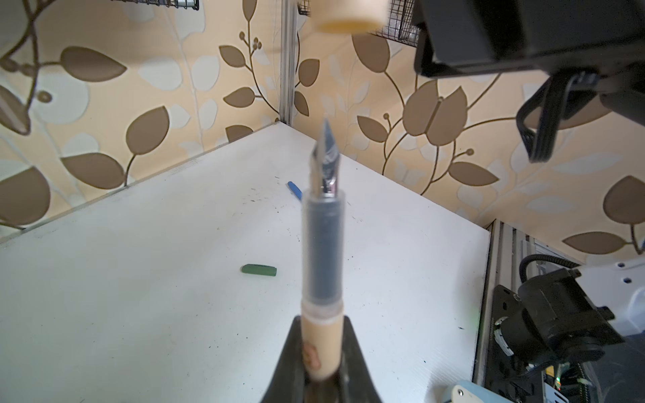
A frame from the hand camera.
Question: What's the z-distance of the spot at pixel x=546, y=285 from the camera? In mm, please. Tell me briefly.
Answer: The depth is 299 mm.

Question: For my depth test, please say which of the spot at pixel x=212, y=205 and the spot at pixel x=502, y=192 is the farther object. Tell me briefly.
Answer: The spot at pixel x=502, y=192.

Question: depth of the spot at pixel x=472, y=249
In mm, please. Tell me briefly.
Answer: Around 503 mm.

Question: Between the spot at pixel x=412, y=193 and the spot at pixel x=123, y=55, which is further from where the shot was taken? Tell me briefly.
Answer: The spot at pixel x=412, y=193 sits farther back.

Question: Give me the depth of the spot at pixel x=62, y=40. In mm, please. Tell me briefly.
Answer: That's 348 mm.

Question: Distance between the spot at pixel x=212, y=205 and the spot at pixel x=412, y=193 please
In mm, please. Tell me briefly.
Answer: Around 501 mm, point to point.

